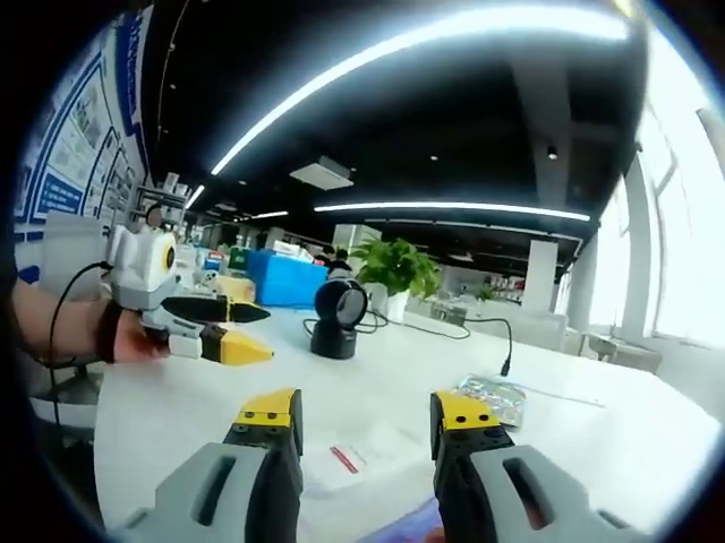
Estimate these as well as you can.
How far is the spot at (489, 307) away from the spot at (461, 289) in cm? Return JSON.
Answer: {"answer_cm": 432.9}
How much distance separates the camera from the spot at (495, 389) in cm? Return JSON.
Answer: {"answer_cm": 33.4}
What depth would a depth sensor at the camera report for the spot at (489, 307) in cm? Return JSON.
Answer: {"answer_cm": 110.0}
